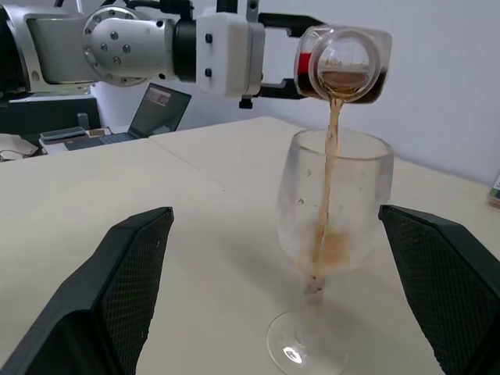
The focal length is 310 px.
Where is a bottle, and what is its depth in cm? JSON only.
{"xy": [341, 60], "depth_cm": 17.9}
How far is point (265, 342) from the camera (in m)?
0.258
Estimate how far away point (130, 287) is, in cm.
6.8
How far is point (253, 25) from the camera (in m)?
0.199
